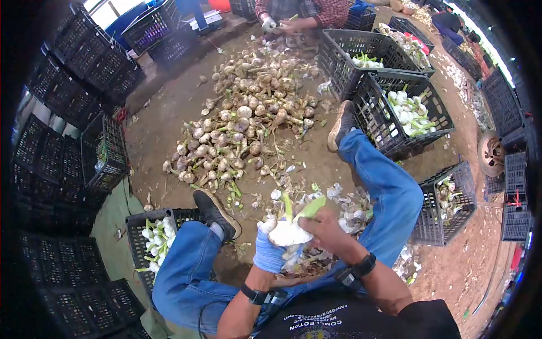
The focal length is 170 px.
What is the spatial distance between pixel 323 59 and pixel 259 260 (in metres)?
0.947

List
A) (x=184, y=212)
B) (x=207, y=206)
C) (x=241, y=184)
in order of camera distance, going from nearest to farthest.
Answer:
1. (x=184, y=212)
2. (x=207, y=206)
3. (x=241, y=184)

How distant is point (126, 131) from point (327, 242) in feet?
4.302

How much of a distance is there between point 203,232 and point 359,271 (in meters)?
0.492

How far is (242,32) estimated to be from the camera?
934 mm

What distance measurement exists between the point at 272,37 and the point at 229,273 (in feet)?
4.661

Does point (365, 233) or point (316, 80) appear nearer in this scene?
point (365, 233)

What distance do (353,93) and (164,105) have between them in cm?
108.0

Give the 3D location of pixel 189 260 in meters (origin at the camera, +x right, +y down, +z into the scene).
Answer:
(-0.238, 0.244, 0.401)

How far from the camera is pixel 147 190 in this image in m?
0.773

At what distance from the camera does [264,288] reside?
33.1 cm

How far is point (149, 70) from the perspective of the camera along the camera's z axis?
0.846m

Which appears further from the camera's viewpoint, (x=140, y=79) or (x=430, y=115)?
(x=140, y=79)

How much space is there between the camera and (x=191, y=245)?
0.462 metres

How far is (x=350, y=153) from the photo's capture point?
2.096 ft

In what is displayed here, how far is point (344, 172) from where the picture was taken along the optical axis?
0.712 metres

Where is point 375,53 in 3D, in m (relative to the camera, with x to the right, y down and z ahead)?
(0.634, -0.752, 0.750)

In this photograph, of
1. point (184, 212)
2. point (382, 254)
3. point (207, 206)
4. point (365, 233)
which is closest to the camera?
point (382, 254)

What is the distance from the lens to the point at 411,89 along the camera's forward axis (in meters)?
0.616

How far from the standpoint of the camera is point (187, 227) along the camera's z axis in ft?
1.740

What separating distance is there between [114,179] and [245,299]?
3.350 feet

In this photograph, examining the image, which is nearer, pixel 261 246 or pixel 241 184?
pixel 261 246

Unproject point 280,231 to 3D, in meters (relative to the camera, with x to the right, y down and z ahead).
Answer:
(0.011, 0.113, 0.332)
